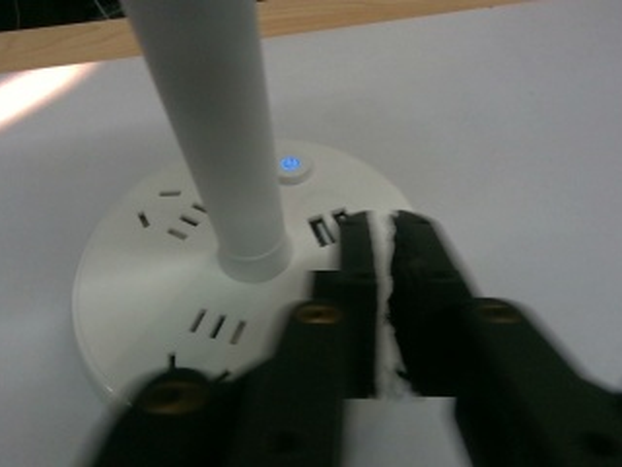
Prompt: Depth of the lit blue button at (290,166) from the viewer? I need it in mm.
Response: Close to 164 mm.

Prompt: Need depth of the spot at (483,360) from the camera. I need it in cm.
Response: Looks like 6.1 cm.

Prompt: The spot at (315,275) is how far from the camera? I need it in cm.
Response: The depth is 8.4 cm.

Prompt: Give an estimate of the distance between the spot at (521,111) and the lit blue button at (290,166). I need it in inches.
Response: Roughly 5.9 in.

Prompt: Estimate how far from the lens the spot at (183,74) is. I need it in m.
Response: Somewhere near 0.080 m.

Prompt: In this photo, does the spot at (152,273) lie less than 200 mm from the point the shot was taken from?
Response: Yep

